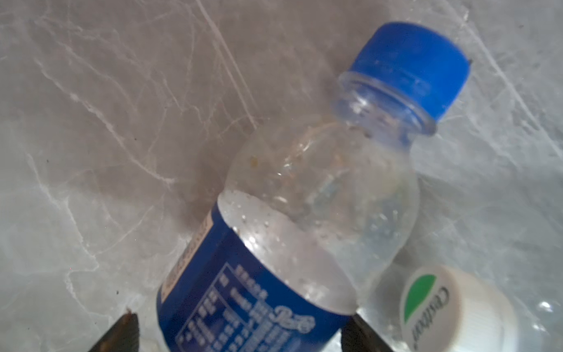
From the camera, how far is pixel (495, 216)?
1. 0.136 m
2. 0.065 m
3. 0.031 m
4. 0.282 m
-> 1. 0.136 m
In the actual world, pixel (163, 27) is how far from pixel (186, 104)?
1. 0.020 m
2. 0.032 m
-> 2. 0.032 m
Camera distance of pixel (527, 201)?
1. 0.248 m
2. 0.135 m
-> 2. 0.135 m
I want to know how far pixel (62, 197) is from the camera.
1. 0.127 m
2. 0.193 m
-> 1. 0.127 m
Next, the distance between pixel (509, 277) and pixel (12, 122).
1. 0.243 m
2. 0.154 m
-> 1. 0.243 m
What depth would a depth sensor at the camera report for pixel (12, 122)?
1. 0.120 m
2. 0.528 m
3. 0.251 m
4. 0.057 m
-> 1. 0.120 m
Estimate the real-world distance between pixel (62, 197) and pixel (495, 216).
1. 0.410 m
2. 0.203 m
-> 2. 0.203 m
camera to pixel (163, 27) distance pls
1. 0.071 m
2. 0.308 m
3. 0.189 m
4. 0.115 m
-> 4. 0.115 m
